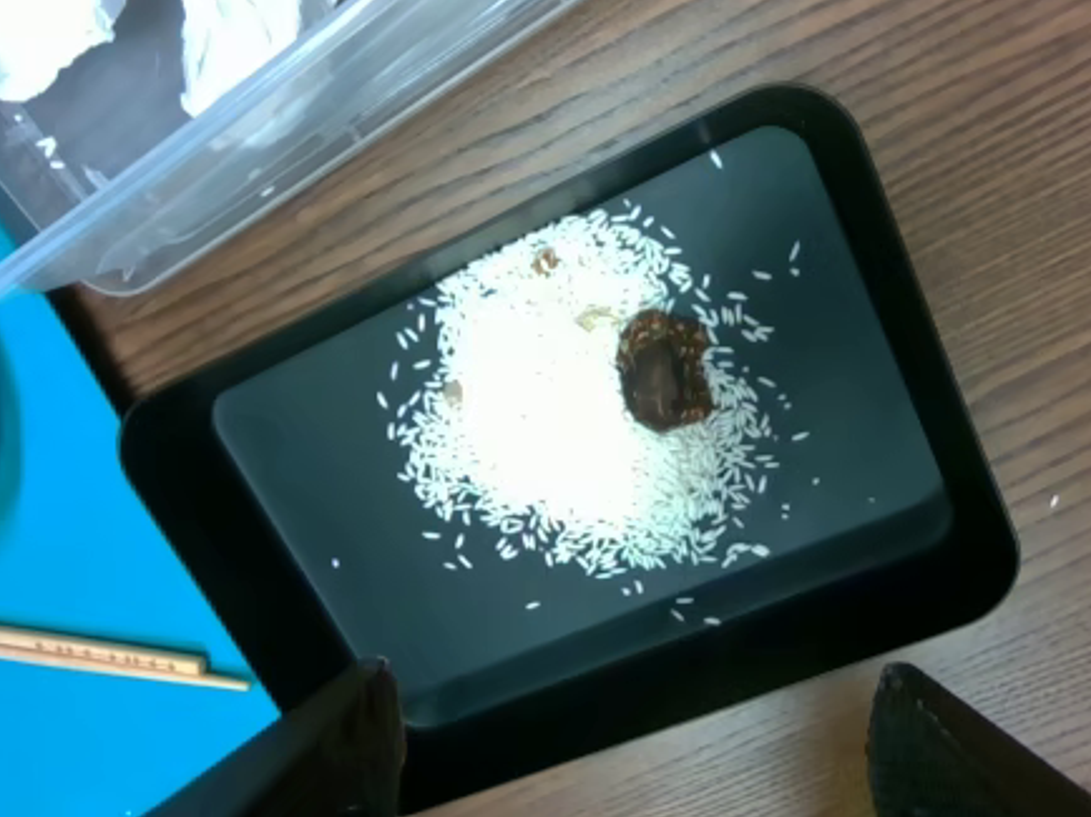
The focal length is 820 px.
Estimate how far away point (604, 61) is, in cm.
27.3
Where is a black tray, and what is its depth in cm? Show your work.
Pixel: (871, 586)
Edges: (252, 660), (929, 322)
Apparent size = √((929 − 252)² + (660 − 322)²) = 757 px
True size ≈ 28.1 cm
Depth = focal length × true size / apparent size = 820 × 28.1 / 757 = 30.4 cm
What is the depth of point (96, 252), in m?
0.246
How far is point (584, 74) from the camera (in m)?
0.274
